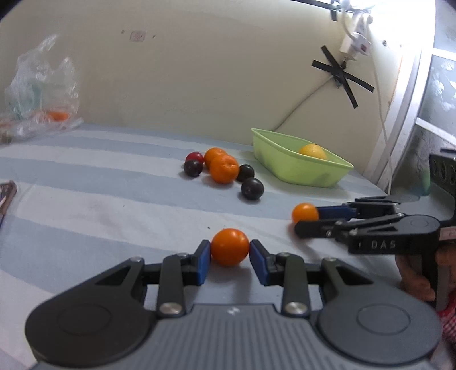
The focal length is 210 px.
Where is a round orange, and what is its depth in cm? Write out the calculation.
Pixel: (229, 246)
Endpoints: (229, 267), (231, 227)
Size in the image = sqrt((231 - 229)^2 + (267 - 227)^2) = 40 px
Real size ≈ 3.0 cm
Distance from the camera = focal length * real size / size in the image = 210 * 3.0 / 40 = 15.8 cm
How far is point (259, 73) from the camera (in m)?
0.424
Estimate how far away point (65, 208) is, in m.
0.161
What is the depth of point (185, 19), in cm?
32.5
